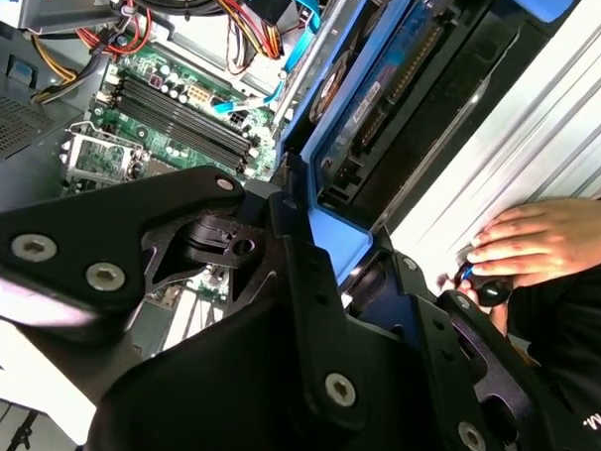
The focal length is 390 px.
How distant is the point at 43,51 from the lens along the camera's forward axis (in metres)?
0.30

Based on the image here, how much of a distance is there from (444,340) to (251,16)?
28.0 cm

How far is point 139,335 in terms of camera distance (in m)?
0.40

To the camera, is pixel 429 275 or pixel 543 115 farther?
pixel 429 275

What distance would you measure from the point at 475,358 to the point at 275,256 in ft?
0.20

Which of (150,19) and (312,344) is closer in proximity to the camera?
(312,344)

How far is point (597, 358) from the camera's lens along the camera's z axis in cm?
60.9

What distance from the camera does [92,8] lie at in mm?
282

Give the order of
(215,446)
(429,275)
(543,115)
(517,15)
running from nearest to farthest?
(215,446), (517,15), (543,115), (429,275)

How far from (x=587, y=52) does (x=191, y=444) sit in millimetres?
468

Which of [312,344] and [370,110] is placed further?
[370,110]

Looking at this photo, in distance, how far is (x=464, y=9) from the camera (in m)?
0.11

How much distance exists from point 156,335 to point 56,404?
1.228 feet

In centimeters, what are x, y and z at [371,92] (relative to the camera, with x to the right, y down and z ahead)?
(2.3, -4.3, 12.6)

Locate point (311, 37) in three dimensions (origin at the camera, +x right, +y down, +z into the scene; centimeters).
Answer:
(0.8, -13.7, 28.2)

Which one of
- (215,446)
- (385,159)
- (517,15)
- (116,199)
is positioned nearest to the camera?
(215,446)

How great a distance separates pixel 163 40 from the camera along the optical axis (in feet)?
1.16

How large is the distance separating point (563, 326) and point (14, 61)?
853 millimetres

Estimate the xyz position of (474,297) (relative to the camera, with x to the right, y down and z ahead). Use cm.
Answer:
(20.1, 8.3, 45.2)

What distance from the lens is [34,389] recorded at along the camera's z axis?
65 mm

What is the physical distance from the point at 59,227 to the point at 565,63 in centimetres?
45.3

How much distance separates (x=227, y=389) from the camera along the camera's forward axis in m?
0.06

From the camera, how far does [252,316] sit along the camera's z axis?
0.08 m
